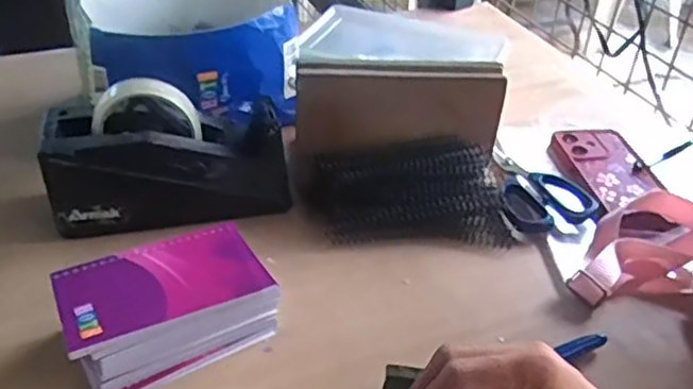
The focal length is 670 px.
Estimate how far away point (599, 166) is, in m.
0.67
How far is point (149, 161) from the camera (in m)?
0.54
